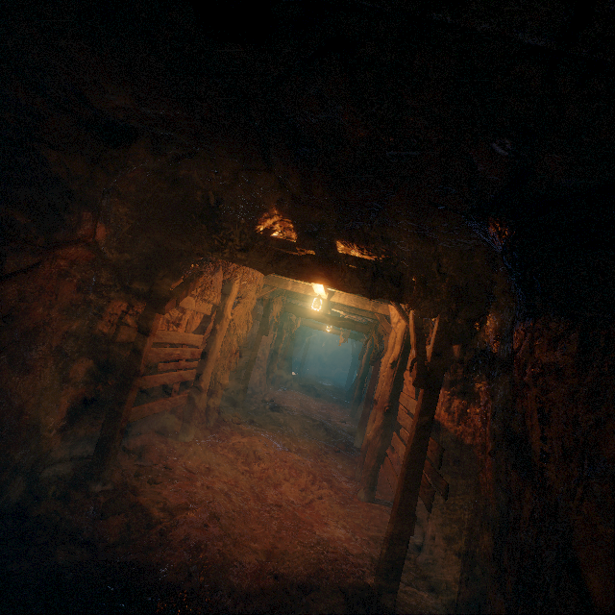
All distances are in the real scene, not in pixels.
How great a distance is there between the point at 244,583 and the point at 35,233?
441 cm

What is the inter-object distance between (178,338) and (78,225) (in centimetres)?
285

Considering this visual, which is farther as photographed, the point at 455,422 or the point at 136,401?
the point at 136,401

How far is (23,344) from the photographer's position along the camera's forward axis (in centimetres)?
331

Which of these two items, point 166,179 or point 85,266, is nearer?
point 85,266

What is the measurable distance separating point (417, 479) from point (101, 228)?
503 centimetres

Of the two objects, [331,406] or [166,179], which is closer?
[166,179]

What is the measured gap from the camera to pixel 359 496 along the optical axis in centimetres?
635

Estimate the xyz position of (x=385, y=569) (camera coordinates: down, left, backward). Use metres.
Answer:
(3.20, -0.96, -3.76)

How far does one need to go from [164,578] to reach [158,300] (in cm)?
339

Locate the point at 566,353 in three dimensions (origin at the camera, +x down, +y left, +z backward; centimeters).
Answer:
(35, -200, -238)

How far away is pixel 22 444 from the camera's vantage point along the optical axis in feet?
12.3

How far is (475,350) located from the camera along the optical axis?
425 cm

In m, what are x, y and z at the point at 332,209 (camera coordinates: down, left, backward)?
(-1.20, -0.30, -3.79)

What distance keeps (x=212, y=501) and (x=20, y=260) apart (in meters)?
4.12

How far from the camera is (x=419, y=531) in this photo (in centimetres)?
553

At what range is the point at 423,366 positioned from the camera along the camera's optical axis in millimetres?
4117

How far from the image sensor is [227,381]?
321 inches

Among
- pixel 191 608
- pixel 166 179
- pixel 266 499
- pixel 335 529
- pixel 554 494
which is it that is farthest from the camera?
pixel 266 499

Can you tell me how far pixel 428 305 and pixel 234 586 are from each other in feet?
13.0

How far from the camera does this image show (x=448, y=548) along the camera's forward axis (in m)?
4.41

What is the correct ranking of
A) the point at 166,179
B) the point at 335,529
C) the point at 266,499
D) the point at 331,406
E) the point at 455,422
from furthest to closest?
the point at 331,406, the point at 266,499, the point at 335,529, the point at 455,422, the point at 166,179

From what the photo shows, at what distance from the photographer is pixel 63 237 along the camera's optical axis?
330cm
